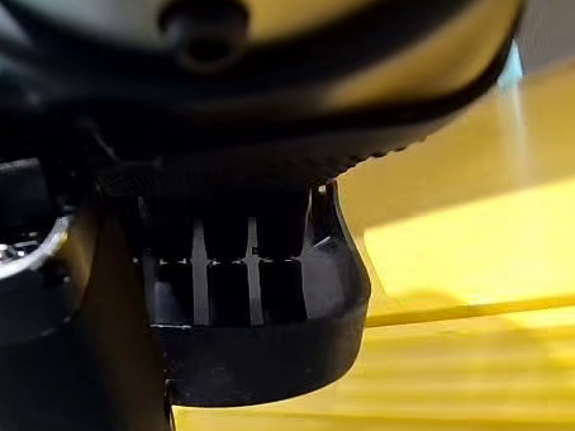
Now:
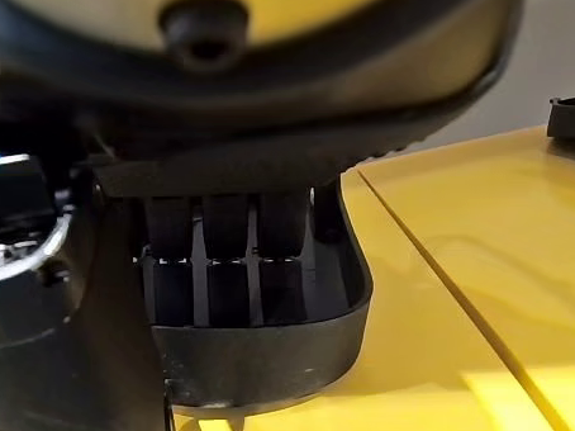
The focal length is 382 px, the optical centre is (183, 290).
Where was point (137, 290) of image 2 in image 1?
on the gripper
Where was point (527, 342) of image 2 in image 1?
out of view
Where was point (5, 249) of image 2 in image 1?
on the gripper
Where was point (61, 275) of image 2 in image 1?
on the gripper
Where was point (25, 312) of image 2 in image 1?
on the gripper
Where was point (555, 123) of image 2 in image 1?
out of view
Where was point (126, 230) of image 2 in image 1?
on the gripper
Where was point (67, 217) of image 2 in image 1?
on the gripper
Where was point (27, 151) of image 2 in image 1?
on the gripper
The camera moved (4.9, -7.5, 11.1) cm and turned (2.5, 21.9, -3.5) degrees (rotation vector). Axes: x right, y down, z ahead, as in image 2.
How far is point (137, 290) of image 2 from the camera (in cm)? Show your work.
In image 1: it moves with the camera, so can't triangulate
Depth ~ 6.9 cm
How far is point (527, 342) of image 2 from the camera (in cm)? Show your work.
In image 1: out of view, so can't triangulate
Depth ~ 13.8 cm
